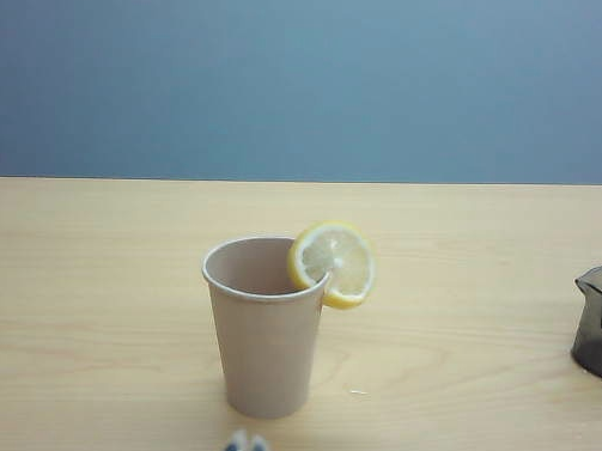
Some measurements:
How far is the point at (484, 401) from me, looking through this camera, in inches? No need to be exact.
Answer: about 14 in
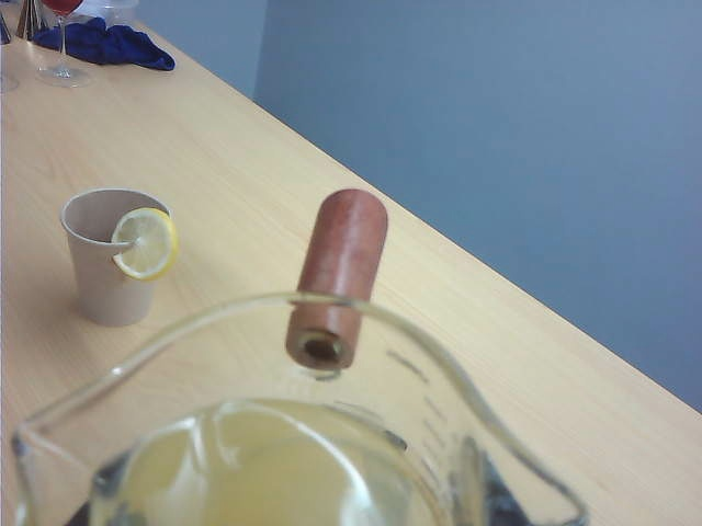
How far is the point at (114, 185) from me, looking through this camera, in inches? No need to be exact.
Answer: about 22 in
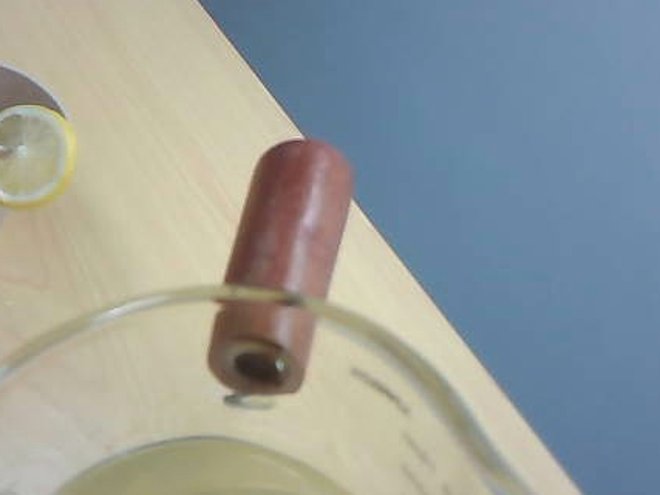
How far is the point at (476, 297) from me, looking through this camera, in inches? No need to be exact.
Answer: about 73 in
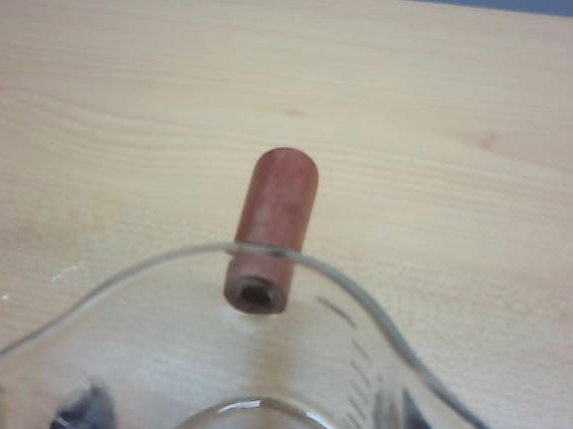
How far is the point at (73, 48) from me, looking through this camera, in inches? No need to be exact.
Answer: about 11 in
